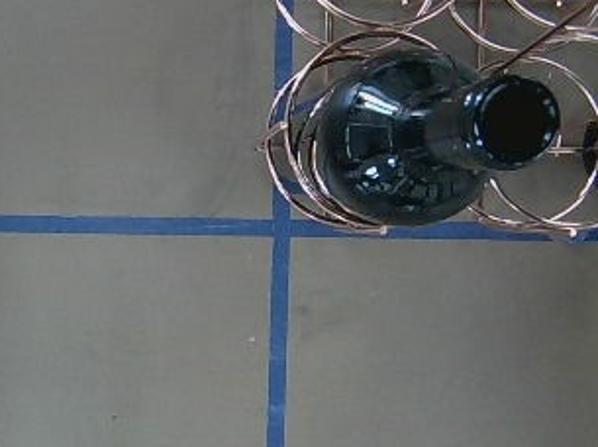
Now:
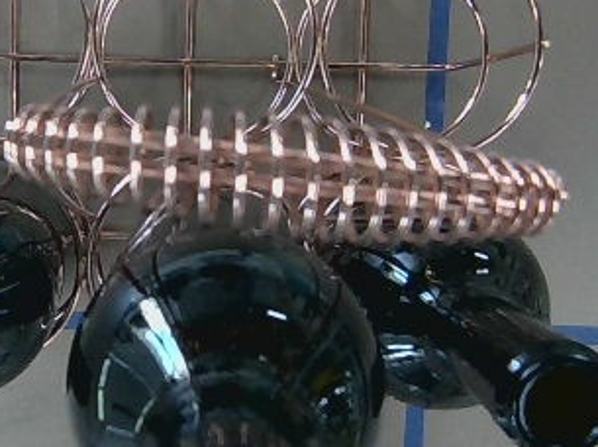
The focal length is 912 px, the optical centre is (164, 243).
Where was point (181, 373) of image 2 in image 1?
out of view
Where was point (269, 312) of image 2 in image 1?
out of view
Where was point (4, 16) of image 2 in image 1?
out of view
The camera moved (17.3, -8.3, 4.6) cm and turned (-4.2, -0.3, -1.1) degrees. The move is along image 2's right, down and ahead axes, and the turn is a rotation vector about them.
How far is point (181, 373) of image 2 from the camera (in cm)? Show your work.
Same point in image 1: out of view, so can't triangulate
Depth by eye ≈ 18.3 cm
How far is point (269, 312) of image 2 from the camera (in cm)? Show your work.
Same point in image 1: out of view, so can't triangulate
Depth by eye ≈ 19.3 cm
